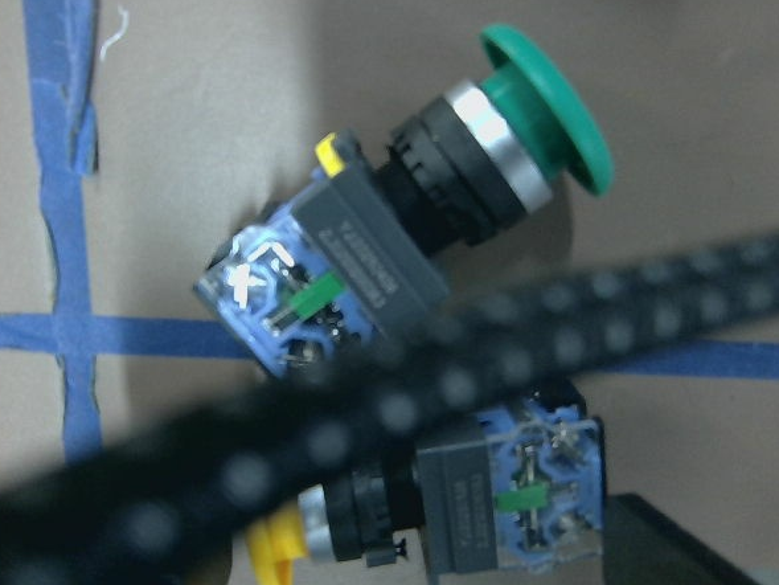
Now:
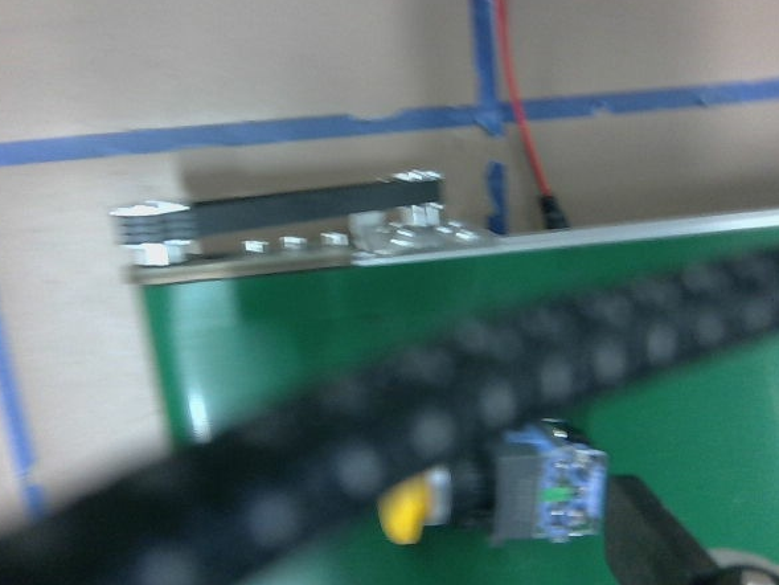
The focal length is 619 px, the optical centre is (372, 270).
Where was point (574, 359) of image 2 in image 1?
moved
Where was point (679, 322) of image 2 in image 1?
moved
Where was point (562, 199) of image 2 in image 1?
out of view
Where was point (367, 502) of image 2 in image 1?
on the gripper
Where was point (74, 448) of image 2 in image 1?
out of view
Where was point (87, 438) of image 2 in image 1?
out of view
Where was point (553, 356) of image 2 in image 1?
moved
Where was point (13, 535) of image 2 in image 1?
on the gripper
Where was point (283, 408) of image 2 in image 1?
on the gripper
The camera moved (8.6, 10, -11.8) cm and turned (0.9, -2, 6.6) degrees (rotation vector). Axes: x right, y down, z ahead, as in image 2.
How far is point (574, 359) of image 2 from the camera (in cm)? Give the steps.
Same point in image 1: it moved, so can't triangulate
Depth by eye ≈ 13.1 cm
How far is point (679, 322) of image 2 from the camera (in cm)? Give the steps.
Same point in image 1: it moved, so can't triangulate
Depth by eye ≈ 14.1 cm
